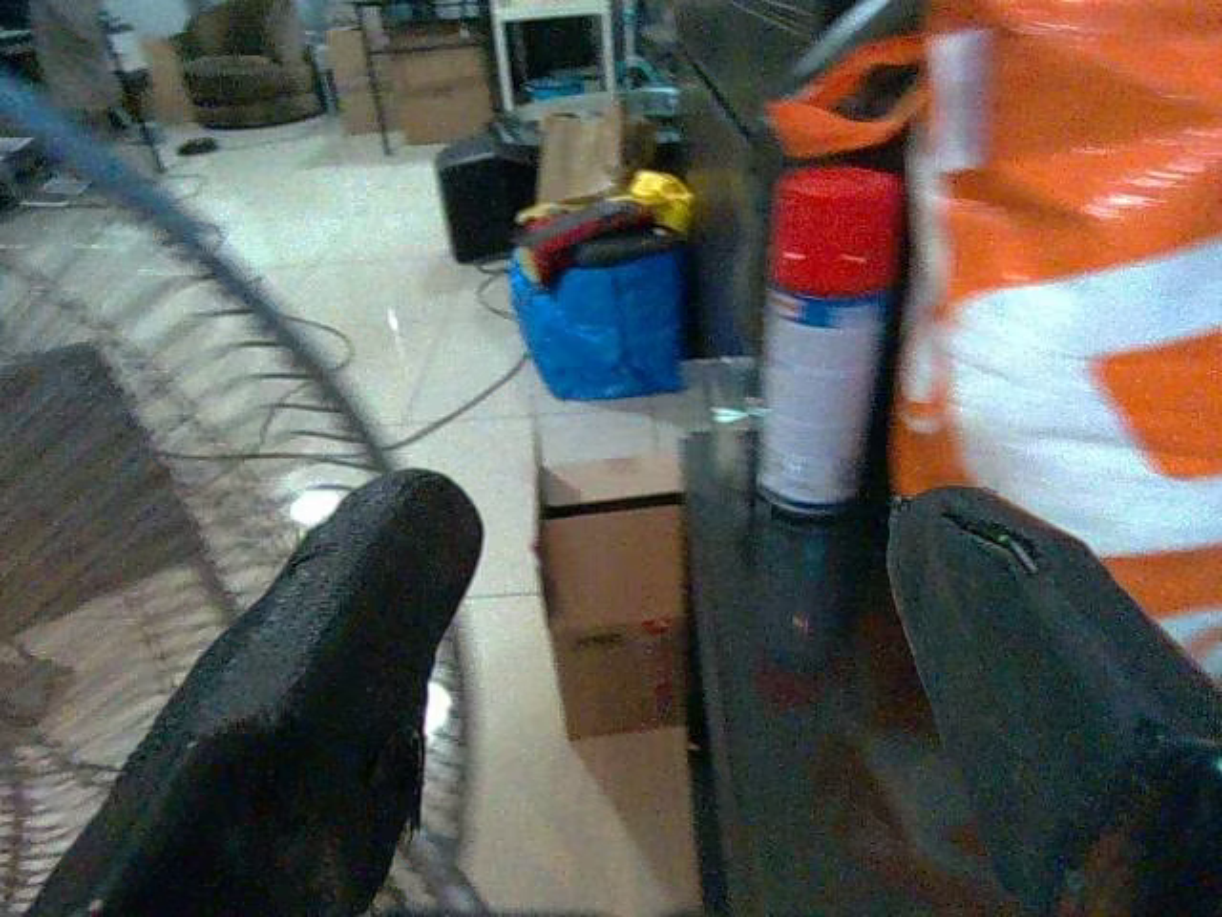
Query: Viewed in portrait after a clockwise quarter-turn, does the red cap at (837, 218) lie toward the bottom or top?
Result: bottom
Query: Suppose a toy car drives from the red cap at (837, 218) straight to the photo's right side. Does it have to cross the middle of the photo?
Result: no
